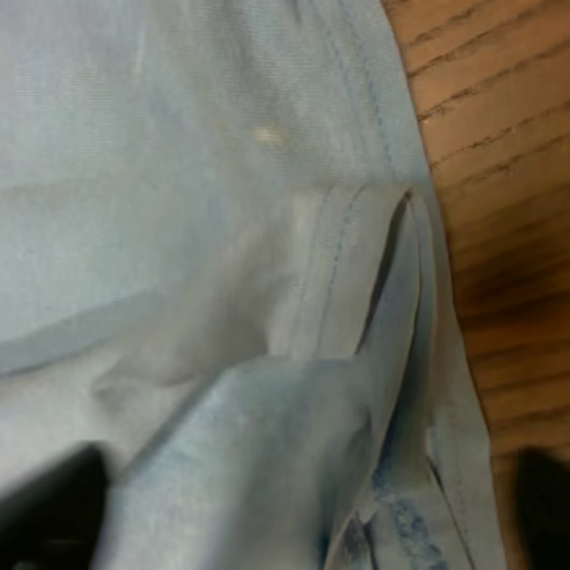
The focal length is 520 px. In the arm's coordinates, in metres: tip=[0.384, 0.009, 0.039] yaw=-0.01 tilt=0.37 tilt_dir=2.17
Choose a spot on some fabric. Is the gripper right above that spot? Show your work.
Fabric: pixel (130, 268)
Spot straight below the gripper: (346, 394)
Error right in the image ≈ -0.066 m
Error up in the image ≈ 0.031 m
Image right, in the arm's axes = (cos(yaw), sin(yaw)) = (cos(-0.01), sin(-0.01)) = (1.000, -0.010)
Image up, in the arm's axes = (-sin(yaw), cos(yaw)) = (0.010, 1.000)
Move = error right × image right + error up × image up = -0.066 × (1.000, -0.010) + 0.031 × (0.010, 1.000) = (-0.066, 0.032) m
Goal = tip + move = (0.384, 0.009) + (-0.066, 0.032) = (0.318, 0.041) m
Distance to move = √((-0.066)² + 0.032²) = 0.073 m
Lined up (within 0.02 m)? 0.073 ≥ 0.02, so no
